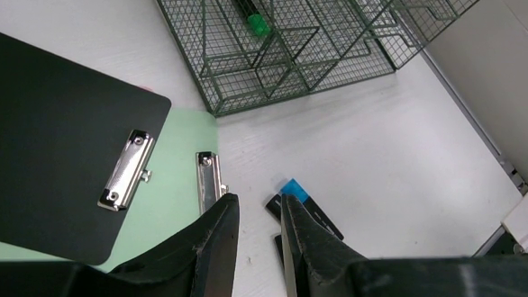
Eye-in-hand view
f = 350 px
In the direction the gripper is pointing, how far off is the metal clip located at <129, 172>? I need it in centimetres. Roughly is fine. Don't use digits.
sixteen centimetres
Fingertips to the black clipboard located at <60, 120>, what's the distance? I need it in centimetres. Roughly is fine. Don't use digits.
thirty-four centimetres
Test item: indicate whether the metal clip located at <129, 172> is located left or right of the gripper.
left
